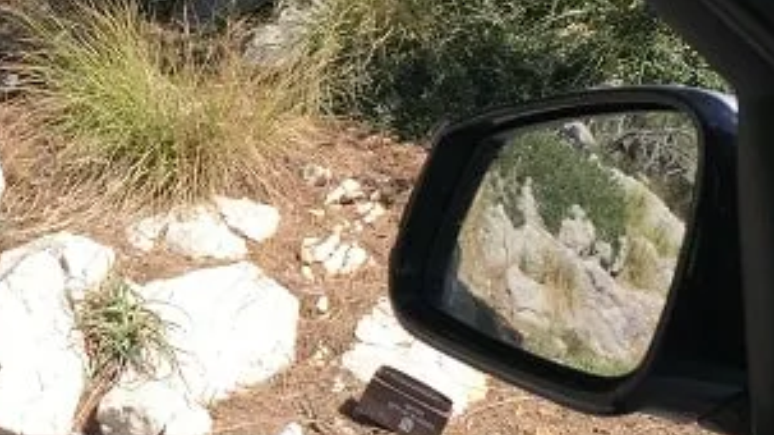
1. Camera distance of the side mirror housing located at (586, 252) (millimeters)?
The depth is 1502 mm.
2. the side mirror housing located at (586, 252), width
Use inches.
Something like 8.3 in.
